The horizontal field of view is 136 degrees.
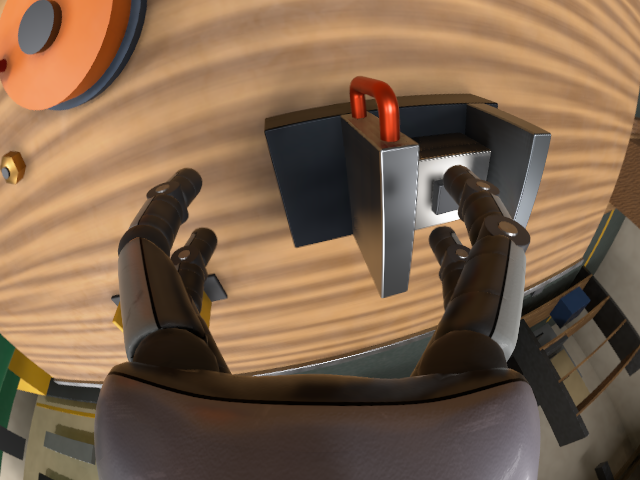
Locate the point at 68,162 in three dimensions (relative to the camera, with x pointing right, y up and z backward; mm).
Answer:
(-295, 91, -209)

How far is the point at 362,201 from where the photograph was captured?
8.16 inches

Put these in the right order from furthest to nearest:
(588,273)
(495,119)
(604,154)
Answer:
1. (588,273)
2. (604,154)
3. (495,119)

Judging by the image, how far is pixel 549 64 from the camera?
0.741 feet

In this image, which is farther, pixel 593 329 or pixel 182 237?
pixel 593 329

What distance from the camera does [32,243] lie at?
0.249 meters

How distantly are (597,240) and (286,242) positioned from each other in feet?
14.471

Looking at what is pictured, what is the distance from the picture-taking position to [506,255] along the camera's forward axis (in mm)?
61

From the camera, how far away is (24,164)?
0.183 metres

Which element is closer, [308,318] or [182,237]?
[182,237]

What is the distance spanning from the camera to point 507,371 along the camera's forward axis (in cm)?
3.3

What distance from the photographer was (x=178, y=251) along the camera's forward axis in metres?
0.125

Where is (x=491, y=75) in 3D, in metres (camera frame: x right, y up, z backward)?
(0.209, 0.200, -0.239)

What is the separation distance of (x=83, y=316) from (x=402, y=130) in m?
0.596

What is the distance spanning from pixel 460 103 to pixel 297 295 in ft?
1.109

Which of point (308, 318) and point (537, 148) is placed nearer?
point (537, 148)

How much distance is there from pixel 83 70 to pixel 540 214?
27.53 inches

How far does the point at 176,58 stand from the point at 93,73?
8.0cm

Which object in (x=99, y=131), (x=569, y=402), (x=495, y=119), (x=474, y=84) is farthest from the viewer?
(x=569, y=402)

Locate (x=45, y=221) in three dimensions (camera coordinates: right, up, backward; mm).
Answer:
(-387, 26, -239)

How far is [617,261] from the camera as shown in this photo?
100.11 inches

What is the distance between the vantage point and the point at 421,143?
0.213 m

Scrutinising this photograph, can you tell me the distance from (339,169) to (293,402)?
225 mm
